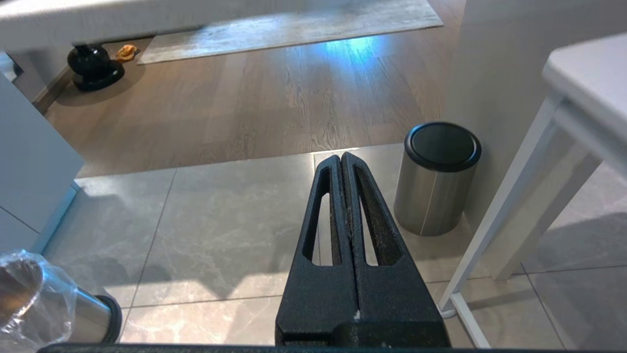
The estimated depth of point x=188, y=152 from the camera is 1431 millimetres.
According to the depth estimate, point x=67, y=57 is 1878 millimetres from the camera.
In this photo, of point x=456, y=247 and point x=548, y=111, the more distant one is point x=456, y=247.
